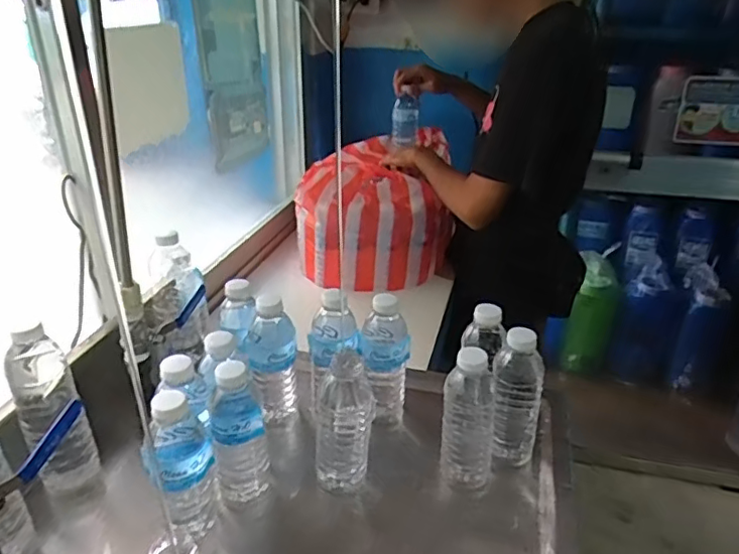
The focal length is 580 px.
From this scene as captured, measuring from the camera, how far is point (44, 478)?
25.62 inches

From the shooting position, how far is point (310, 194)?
113.1 centimetres

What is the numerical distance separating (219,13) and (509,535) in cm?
95.3

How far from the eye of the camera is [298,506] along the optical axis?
67.4 centimetres

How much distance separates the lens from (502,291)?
1122 mm

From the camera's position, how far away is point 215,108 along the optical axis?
1052 millimetres

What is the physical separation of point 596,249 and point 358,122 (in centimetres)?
131.8

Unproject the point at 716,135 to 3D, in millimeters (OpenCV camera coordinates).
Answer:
(816, -333, 1366)

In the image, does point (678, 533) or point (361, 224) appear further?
point (678, 533)

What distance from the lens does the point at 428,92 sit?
1.254 metres

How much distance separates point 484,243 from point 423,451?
1.385 feet

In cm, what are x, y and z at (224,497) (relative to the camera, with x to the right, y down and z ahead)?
(-15.9, 24.2, 64.0)

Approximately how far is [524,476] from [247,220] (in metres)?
0.838

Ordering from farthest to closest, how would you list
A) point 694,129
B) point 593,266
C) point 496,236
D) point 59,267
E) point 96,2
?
point 593,266, point 694,129, point 496,236, point 59,267, point 96,2

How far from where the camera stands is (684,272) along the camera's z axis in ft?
7.420

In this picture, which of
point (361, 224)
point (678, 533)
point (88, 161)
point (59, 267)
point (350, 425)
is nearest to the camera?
point (350, 425)

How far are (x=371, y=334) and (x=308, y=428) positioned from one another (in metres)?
0.150

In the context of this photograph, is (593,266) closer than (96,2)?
No

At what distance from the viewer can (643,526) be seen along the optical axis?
1657 mm

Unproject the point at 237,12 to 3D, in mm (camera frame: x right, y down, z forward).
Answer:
(-248, -497, 1091)

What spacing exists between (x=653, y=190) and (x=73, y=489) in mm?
1372

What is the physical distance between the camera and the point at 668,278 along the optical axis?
2.220 m
